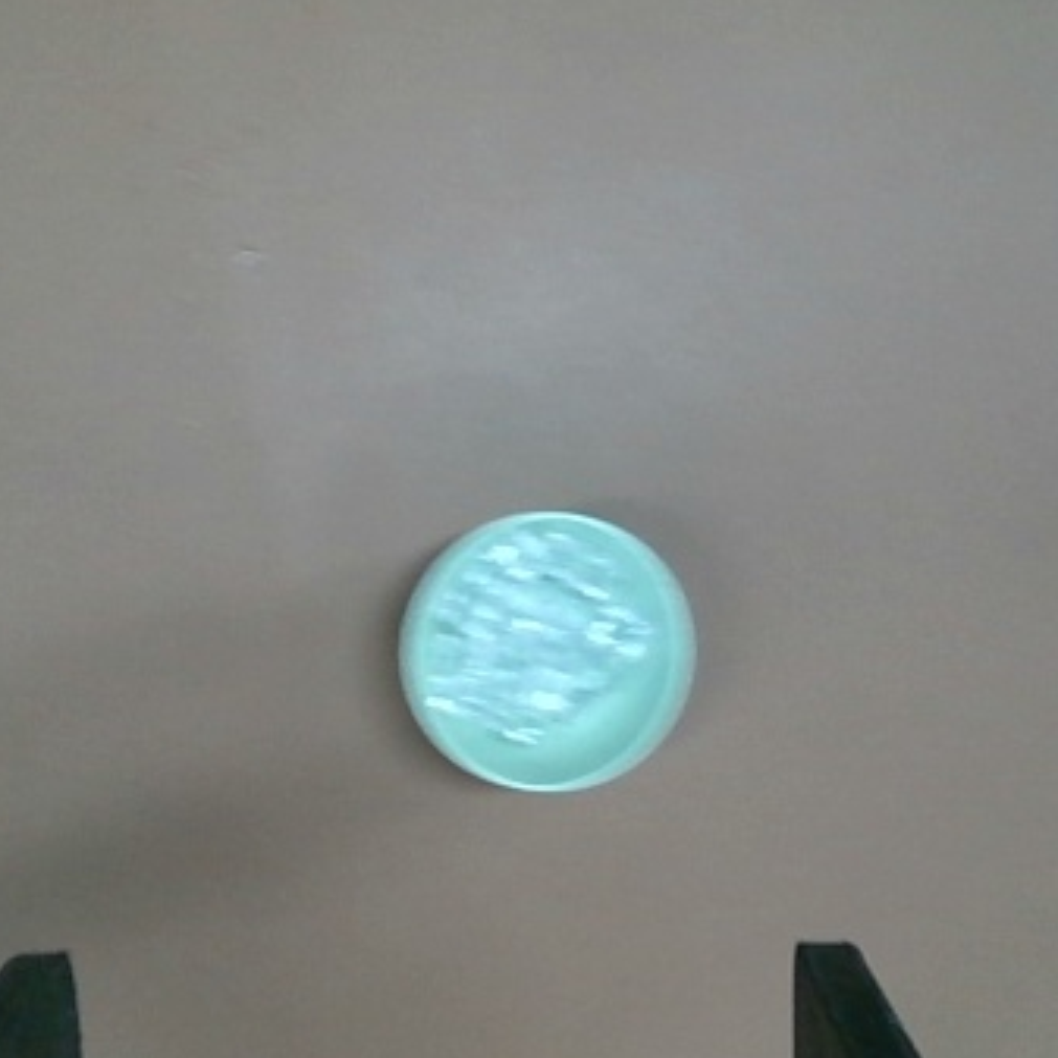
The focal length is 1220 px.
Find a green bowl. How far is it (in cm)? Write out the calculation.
Location: (613, 585)
Endpoints: (400, 651), (692, 651)
Size in the image = 692 - 400 = 292 px
Physical size: about 14.1 cm
Depth = focal length * physical size / size in the image = 1220 * 14.1 / 292 = 58.9 cm
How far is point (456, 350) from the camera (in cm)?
62.0
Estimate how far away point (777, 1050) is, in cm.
66.6
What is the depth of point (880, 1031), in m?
0.122
